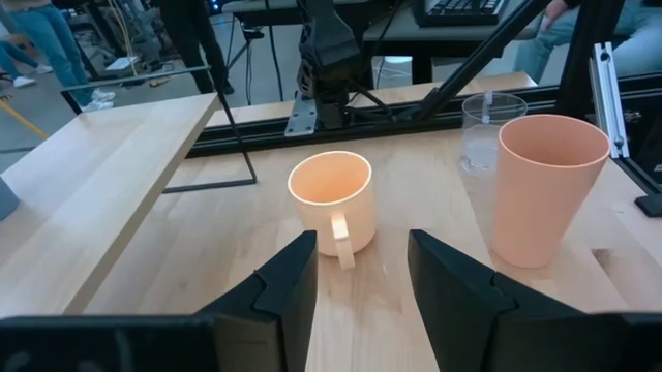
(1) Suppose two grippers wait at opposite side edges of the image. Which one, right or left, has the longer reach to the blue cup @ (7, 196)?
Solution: right
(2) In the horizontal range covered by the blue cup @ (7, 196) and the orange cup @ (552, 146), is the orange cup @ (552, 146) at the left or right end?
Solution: right
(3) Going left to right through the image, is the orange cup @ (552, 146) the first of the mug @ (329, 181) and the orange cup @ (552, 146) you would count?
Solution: no
